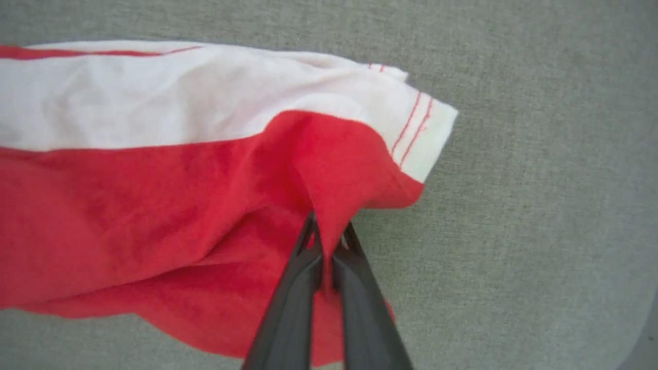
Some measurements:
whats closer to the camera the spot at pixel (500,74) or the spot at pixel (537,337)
It's the spot at pixel (500,74).

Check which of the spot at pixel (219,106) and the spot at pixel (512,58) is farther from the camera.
That's the spot at pixel (512,58).

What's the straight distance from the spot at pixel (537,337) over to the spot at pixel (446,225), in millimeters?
~105 millimeters

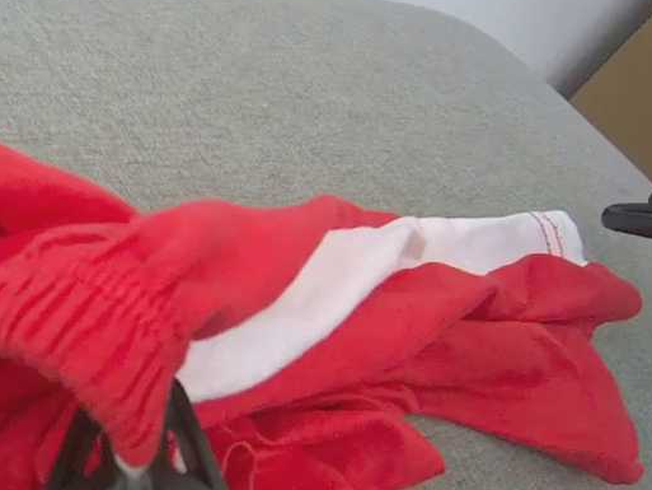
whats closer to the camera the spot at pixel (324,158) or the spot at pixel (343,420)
It's the spot at pixel (343,420).

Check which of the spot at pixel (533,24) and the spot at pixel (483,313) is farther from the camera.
That's the spot at pixel (533,24).

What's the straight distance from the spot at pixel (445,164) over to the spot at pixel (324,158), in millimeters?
~85 millimeters

